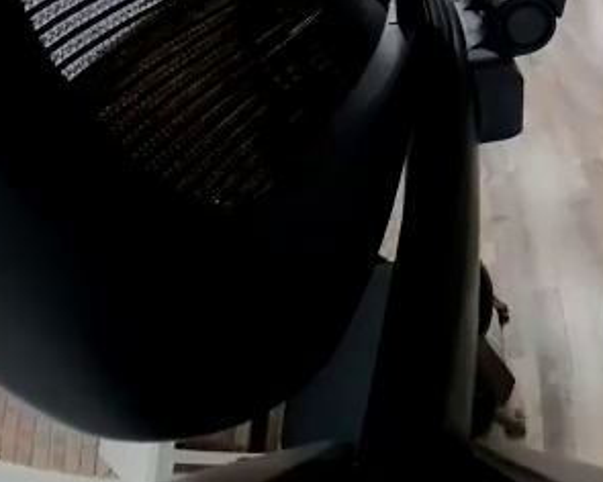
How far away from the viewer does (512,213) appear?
1068 mm

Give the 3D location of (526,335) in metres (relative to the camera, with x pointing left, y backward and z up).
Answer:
(-0.733, -0.803, -0.310)

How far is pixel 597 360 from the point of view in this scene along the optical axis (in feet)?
1.941

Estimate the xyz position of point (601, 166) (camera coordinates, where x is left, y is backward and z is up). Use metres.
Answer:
(-1.162, -0.854, 0.362)

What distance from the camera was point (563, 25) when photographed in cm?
140.2

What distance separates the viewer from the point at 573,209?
87.5 centimetres

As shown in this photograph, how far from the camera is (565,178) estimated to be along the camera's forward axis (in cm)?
95.8

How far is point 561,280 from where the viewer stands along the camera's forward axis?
79.7cm

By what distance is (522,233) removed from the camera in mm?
992

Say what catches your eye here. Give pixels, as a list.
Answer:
- mesh (154, 9)

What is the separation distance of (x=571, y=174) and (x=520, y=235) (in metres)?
0.367

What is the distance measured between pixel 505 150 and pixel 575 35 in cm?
112.2

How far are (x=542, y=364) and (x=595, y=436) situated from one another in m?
0.284

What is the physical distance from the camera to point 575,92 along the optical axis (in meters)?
1.105
